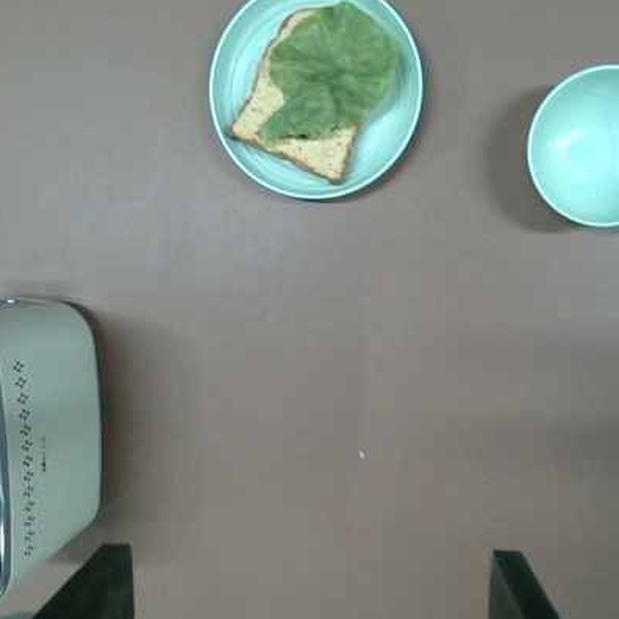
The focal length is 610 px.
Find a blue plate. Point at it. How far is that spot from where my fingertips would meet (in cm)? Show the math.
Where the fingertips would meet: at (312, 582), depth ≈ 16.4 cm
Blue plate: at (249, 33), depth ≈ 56.5 cm
Ahead = object depth − fingertip depth = 56.5 − 16.4 = 40.1 cm
Right of the fingertips ≈ -8.5 cm
Down from the fingertips ≈ -36.3 cm
Distance = √(ahead² + right² + down²) = √(40.1² + (-8.5)² + (-36.3)²) = 54.8 cm
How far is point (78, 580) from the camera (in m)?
0.130
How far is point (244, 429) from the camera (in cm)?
62.8
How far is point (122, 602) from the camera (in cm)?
14.5
